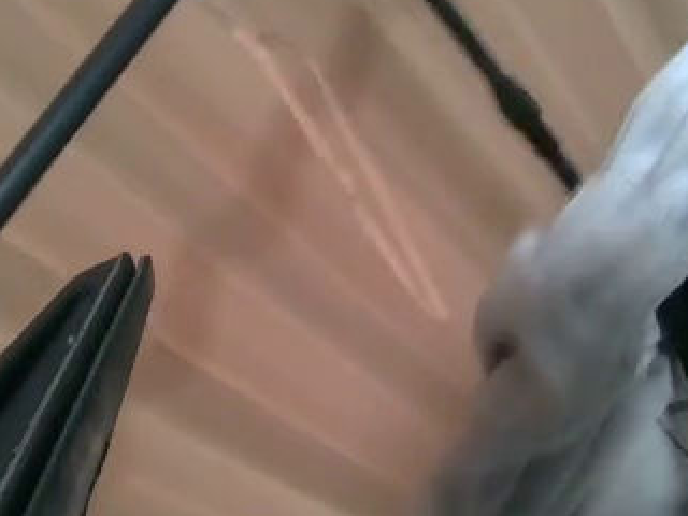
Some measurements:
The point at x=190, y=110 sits 74.8 centimetres from the camera.
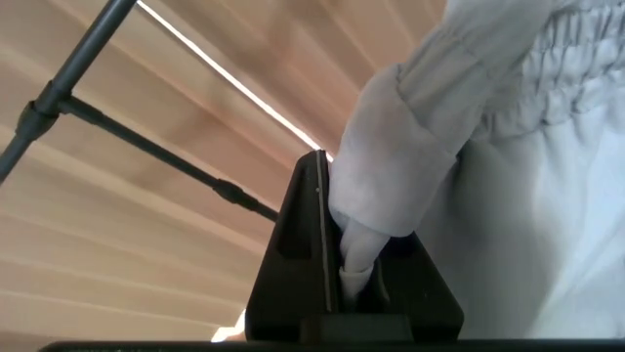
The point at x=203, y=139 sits 79.7 centimetres from the camera.
